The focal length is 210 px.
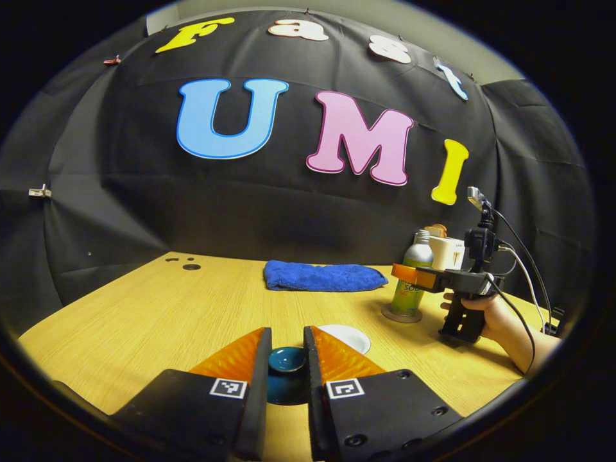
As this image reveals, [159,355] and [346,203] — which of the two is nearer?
[159,355]

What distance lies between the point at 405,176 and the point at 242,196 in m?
0.561

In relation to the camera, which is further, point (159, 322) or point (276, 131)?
point (276, 131)

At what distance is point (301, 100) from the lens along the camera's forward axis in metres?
0.530

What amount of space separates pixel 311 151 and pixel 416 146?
1.362 ft

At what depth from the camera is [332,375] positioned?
76mm

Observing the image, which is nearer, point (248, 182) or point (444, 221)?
point (248, 182)

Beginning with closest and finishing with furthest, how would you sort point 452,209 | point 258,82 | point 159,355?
point 159,355 < point 258,82 < point 452,209

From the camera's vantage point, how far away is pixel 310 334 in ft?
0.409

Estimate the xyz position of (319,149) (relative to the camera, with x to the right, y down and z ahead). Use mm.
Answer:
(41, -283, 583)

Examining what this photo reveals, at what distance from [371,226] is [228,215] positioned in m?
0.482

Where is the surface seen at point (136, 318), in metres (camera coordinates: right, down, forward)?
(-0.279, 0.164, 0.222)

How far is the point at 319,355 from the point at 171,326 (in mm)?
277

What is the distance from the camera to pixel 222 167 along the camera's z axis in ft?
1.789

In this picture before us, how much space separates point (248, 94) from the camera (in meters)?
0.484

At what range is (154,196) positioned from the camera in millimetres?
515

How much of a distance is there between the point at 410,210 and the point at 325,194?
1.125ft

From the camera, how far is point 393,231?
0.728 metres

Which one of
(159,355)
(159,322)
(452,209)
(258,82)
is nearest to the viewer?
(159,355)

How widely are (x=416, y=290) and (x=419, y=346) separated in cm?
13.0

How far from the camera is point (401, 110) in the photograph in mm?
598

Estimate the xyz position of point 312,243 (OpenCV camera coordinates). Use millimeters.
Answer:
(16, 47, 685)

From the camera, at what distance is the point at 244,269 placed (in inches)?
23.56
